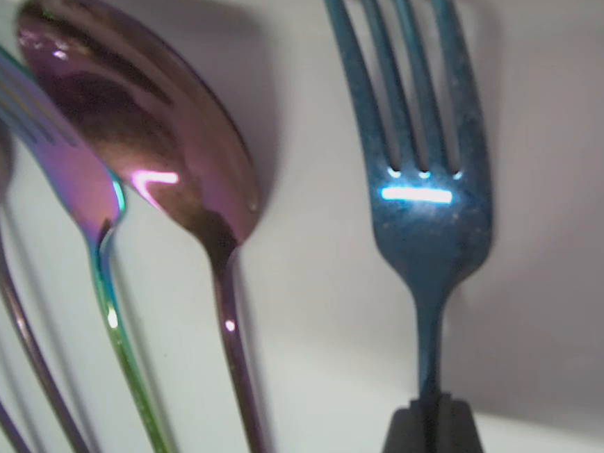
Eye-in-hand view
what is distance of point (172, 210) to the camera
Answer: ~0.095 m
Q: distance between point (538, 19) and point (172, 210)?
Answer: ~0.071 m
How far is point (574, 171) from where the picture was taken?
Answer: ~0.066 m
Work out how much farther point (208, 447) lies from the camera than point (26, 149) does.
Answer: ~0.025 m
